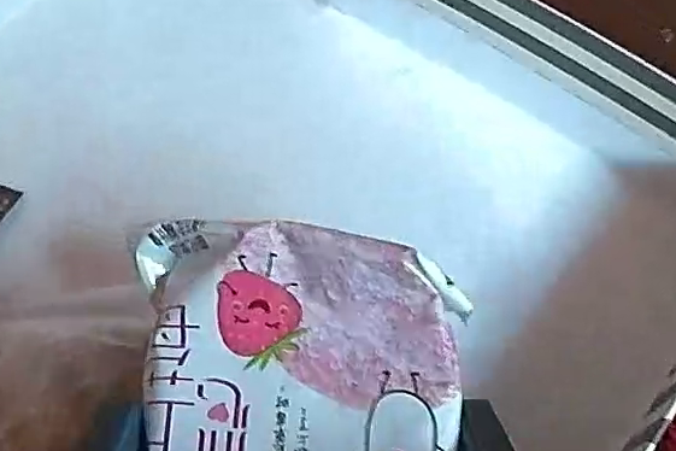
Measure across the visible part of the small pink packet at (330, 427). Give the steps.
Physical span ≈ 4.7 cm
Edges: (146, 425), (458, 429)
Span in the image = √((458 - 146)² + (429 - 425)²) = 312 px
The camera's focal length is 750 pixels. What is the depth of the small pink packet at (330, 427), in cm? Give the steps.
Distance from the camera = focal length · physical span / span in the image = 750 · 4.7 / 312 = 11.3 cm
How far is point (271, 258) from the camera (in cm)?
11.9
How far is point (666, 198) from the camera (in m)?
0.165
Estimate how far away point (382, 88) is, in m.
0.196
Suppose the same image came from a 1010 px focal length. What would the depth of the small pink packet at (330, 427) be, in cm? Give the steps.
Distance from the camera = focal length · physical span / span in the image = 1010 · 4.7 / 312 = 15.2 cm
